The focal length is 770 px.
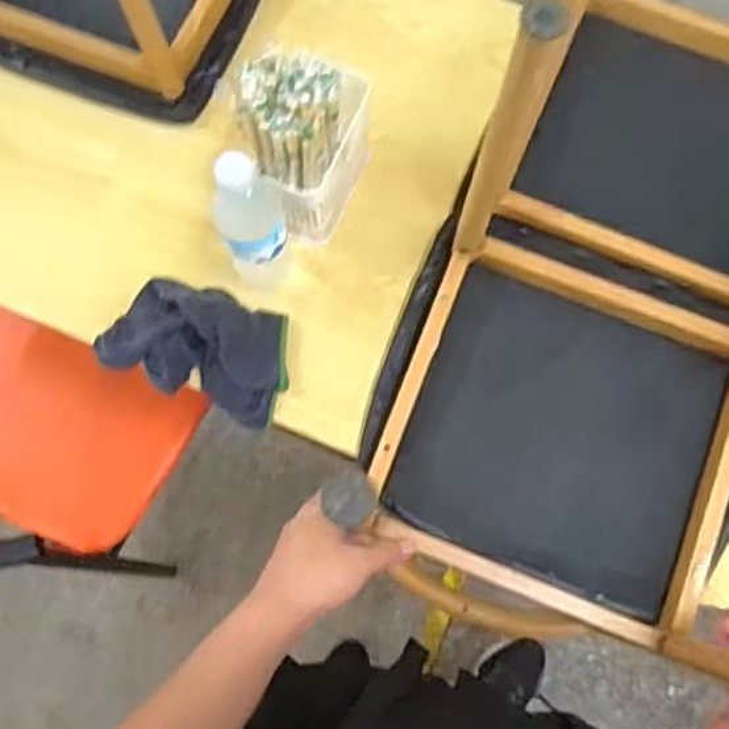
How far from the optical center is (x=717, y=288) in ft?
2.63

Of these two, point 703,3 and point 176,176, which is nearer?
point 176,176

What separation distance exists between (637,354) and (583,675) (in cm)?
84.0

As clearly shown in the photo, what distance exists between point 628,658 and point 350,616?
50.1 cm

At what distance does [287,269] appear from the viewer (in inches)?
33.68

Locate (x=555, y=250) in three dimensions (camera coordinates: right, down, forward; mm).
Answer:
(200, -119, 810)

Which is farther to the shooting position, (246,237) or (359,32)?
(359,32)

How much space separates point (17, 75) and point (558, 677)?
4.151 feet

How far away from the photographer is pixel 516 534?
76.9 centimetres

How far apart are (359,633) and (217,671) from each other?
94.6 centimetres

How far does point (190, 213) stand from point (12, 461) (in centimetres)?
55.3

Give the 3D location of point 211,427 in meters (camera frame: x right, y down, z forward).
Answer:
(-0.294, 0.120, 1.487)

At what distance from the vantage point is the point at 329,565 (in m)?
0.57

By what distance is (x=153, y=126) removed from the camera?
88.0 cm

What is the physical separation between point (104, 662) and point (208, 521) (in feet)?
0.99

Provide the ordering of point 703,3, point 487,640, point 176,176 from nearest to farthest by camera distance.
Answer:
1. point 176,176
2. point 487,640
3. point 703,3

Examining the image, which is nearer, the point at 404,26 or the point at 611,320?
the point at 611,320

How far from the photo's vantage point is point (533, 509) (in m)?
0.77

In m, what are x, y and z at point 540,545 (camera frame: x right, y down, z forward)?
(0.174, 0.179, 0.765)

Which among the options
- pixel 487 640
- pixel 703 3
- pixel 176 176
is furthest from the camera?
pixel 703 3

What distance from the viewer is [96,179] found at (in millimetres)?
876

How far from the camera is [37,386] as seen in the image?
46.83 inches

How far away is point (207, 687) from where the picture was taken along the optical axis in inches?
19.68
